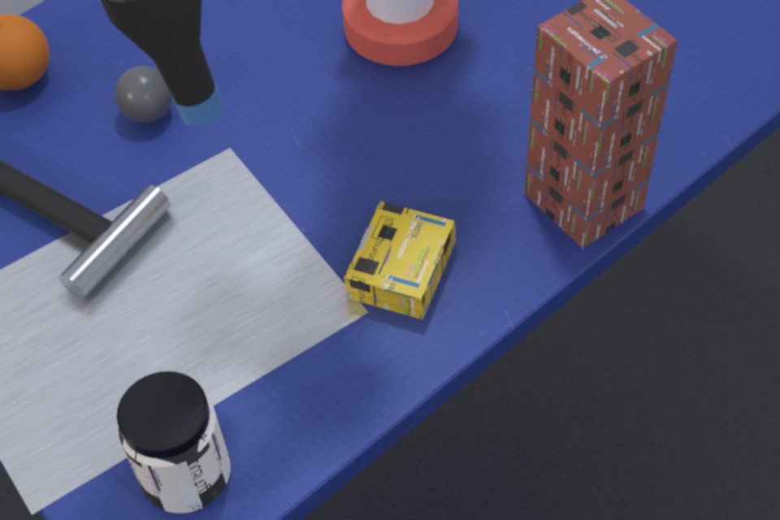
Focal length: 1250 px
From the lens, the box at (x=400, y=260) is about 99.2cm away.
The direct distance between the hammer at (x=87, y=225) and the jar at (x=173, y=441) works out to 27.5cm.
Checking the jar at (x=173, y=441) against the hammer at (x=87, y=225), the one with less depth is the jar.
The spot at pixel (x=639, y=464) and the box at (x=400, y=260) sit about 75.2cm from each other.
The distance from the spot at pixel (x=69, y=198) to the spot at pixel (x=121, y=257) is 7.4cm.
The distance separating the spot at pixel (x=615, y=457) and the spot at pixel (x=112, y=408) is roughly 85.3cm.
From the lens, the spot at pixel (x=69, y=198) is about 105.5cm away.
